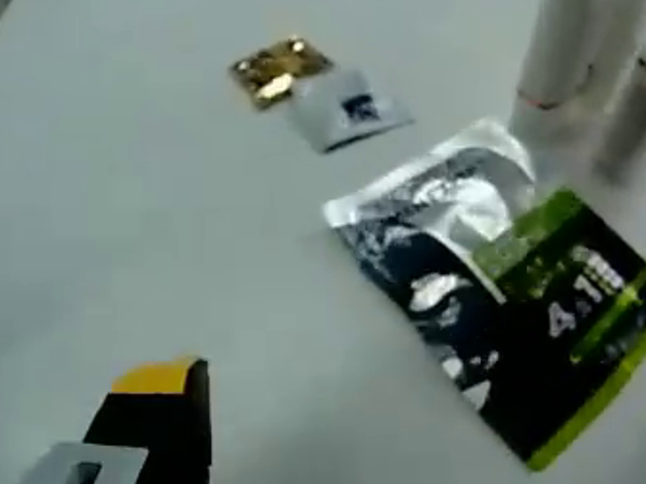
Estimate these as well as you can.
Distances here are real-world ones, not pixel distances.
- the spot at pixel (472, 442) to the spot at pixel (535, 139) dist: 17.1 cm
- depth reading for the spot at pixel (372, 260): 18.9 cm
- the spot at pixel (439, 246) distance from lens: 18.6 cm
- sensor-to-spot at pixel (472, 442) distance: 14.5 cm
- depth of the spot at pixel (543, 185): 19.4 cm
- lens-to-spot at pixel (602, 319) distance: 15.4 cm
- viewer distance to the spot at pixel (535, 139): 20.9 cm
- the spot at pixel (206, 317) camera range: 19.0 cm
